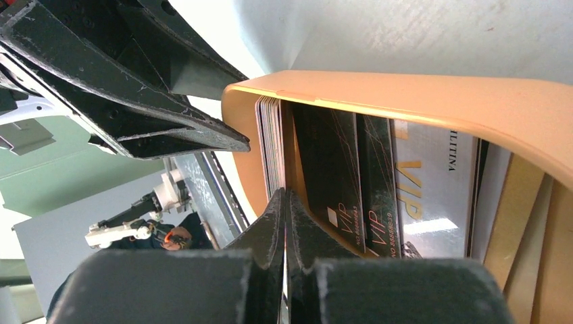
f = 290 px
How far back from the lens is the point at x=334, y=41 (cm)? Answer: 13.8 cm
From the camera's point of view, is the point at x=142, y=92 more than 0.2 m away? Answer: nope
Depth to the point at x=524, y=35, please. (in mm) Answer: 77 mm
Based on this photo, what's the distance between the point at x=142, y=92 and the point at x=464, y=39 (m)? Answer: 0.143 m
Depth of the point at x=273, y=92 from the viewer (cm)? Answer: 11.8 cm
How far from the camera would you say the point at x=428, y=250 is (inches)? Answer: 4.5 in
